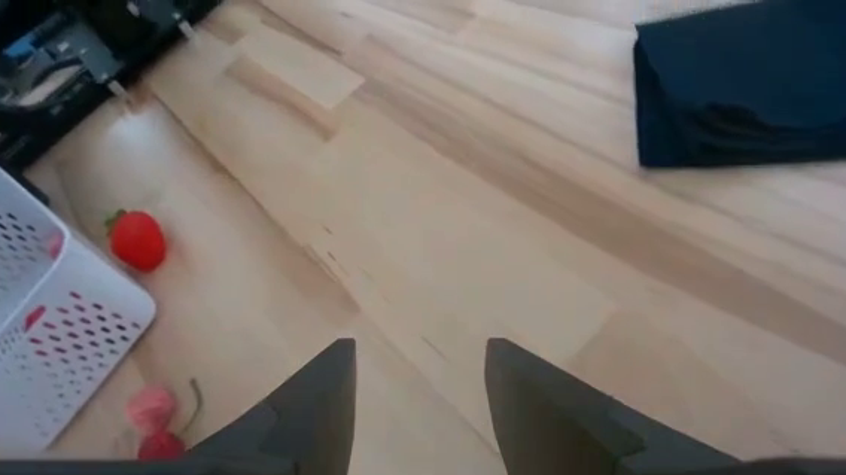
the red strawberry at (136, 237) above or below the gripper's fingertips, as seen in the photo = Above.
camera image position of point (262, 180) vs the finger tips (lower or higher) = Higher.
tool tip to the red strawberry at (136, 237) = 33 centimeters.
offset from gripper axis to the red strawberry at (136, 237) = 20 centimeters left; 5 centimeters down.
